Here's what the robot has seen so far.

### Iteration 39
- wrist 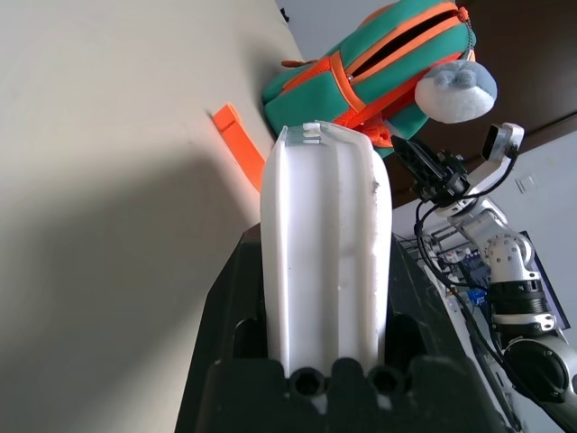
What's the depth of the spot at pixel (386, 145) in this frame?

Approx. 49.9 cm

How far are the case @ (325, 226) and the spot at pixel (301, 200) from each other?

Approx. 0.8 cm


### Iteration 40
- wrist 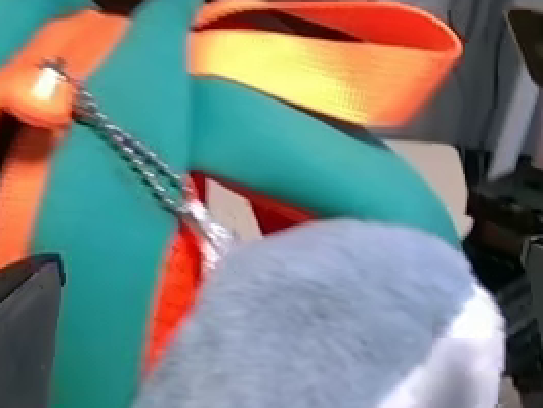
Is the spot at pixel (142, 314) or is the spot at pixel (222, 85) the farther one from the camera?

The spot at pixel (222, 85)

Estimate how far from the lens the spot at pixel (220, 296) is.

Approx. 14.7 cm

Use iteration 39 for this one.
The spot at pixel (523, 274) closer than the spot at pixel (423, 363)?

No

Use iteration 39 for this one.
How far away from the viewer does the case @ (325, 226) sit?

Approx. 7.8 cm


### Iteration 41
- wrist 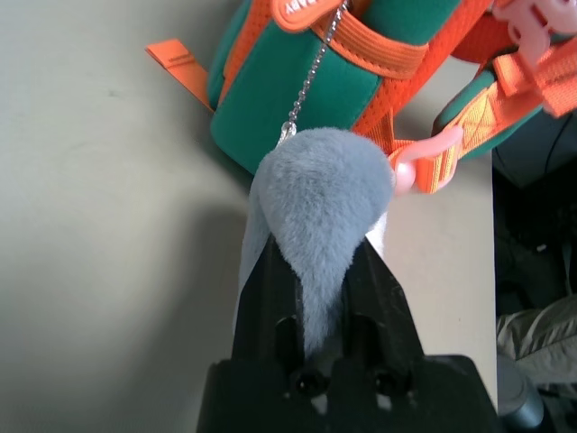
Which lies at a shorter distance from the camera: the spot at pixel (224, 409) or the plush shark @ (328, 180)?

The spot at pixel (224, 409)

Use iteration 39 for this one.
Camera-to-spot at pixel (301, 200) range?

Approx. 7.8 cm

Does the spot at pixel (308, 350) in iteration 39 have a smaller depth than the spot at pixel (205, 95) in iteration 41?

Yes

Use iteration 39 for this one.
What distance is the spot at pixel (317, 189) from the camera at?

Approx. 7.8 cm

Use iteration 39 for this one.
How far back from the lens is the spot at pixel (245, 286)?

Approx. 8.6 cm

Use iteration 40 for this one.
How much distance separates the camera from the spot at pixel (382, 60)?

Approx. 21.3 cm

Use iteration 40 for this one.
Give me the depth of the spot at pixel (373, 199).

Approx. 20.0 cm

